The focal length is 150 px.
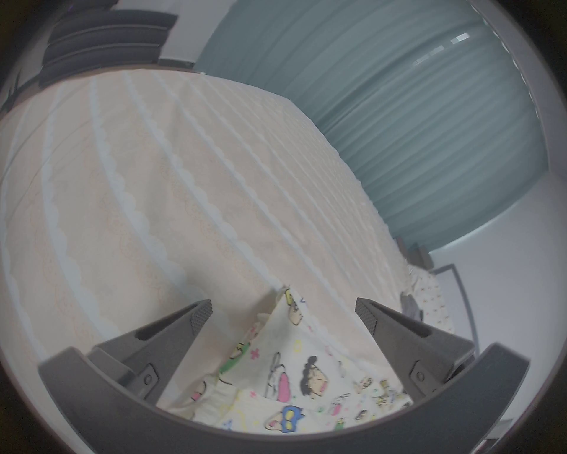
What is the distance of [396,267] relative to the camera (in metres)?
0.768

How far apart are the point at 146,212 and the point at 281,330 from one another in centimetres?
17.4

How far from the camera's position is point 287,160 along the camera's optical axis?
373mm

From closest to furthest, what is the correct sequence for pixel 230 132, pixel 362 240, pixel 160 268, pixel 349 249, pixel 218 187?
pixel 160 268 < pixel 218 187 < pixel 230 132 < pixel 349 249 < pixel 362 240

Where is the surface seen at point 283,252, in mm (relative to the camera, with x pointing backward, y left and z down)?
(-223, -2, 37)

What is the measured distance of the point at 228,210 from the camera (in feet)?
0.622

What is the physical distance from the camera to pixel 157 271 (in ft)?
0.351

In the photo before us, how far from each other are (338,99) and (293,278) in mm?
1365

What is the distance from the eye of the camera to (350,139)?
3.585ft

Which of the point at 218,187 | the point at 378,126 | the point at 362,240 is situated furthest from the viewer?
the point at 378,126

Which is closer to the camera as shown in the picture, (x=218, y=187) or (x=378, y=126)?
(x=218, y=187)

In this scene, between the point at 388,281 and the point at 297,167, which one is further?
the point at 388,281

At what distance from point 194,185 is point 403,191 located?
155.9 cm

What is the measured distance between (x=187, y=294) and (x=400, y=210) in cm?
166.4

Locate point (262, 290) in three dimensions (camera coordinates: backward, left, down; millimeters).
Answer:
(-171, 24, 74)

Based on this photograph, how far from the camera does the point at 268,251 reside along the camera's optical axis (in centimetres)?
20.5

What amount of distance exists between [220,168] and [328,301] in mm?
276

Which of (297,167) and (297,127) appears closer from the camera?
(297,167)

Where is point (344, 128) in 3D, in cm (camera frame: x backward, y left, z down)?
(-106.1, -50.5, -79.8)

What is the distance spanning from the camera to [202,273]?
135mm

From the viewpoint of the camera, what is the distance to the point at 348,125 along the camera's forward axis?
1035 millimetres

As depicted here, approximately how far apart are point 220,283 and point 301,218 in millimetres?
195

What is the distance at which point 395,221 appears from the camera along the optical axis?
51.91 inches
